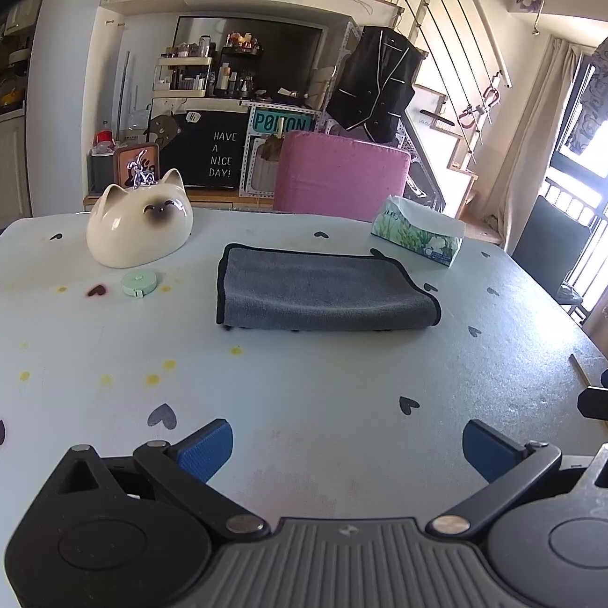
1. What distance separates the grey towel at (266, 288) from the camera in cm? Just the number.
44.8
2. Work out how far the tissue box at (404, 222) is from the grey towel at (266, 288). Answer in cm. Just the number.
32.0
